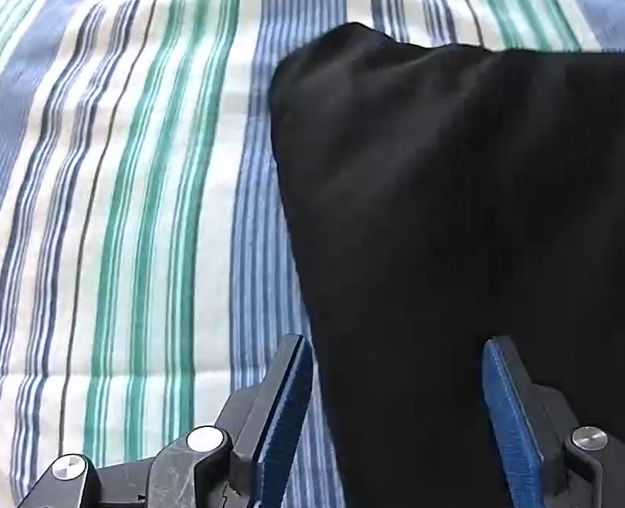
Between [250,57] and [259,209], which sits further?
[250,57]

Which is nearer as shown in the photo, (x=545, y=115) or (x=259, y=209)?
(x=545, y=115)

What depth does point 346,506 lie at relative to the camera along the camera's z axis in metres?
0.135

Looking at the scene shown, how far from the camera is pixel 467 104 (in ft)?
0.518

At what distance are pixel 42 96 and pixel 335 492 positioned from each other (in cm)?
28.3

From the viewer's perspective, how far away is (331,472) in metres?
0.149

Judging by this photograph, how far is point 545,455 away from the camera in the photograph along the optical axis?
0.067 metres

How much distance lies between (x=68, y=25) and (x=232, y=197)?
22.8 cm

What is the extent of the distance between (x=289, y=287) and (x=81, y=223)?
0.373ft

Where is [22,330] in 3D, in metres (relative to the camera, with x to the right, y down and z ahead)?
(-0.140, 0.038, 0.196)

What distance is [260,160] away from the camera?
21.4cm

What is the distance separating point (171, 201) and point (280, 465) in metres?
0.154

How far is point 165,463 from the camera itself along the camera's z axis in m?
0.073

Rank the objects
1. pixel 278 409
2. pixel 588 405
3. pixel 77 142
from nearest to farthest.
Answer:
pixel 278 409, pixel 588 405, pixel 77 142

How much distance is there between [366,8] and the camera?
0.256 m

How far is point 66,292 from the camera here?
0.200 meters

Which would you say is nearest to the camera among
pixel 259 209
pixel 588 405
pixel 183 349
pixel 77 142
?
pixel 588 405

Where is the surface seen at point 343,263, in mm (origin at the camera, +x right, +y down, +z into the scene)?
(9, 3, 144)

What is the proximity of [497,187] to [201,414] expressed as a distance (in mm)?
131

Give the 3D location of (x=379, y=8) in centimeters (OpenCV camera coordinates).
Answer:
(3.6, -14.6, 25.5)

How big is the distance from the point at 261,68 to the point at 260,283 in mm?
124

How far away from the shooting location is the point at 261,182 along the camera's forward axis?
0.208 m

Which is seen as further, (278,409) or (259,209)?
(259,209)
